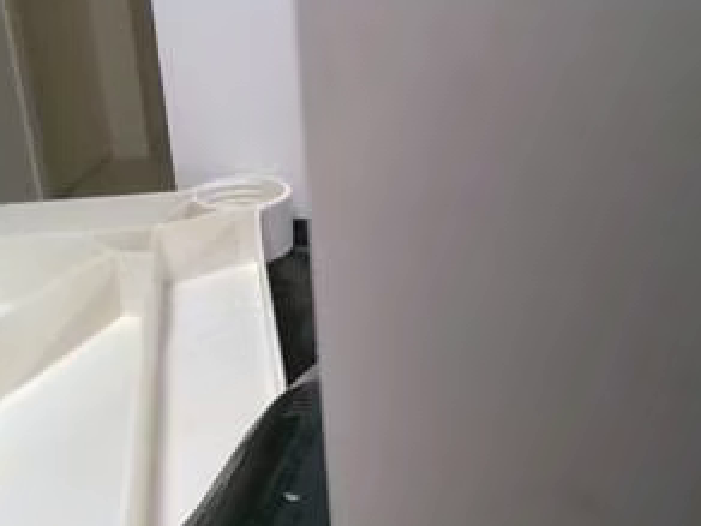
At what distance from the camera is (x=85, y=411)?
419mm

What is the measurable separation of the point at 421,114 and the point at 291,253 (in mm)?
478

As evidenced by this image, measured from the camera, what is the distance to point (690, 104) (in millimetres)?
42

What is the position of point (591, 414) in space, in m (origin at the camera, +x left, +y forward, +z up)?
(-0.013, 0.050, -0.008)

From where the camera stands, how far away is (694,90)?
0.042 meters

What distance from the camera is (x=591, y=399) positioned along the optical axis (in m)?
0.050

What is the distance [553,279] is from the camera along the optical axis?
0.158ft

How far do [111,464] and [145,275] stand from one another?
0.494ft

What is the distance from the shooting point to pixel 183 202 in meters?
0.523

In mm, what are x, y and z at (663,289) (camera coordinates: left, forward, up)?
(-15, 46, -1)

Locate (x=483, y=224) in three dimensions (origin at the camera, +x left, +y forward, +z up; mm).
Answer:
(-7, 49, 2)

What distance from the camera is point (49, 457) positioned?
0.388 meters

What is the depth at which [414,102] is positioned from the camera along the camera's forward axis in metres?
0.050

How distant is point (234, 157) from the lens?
51.4 centimetres
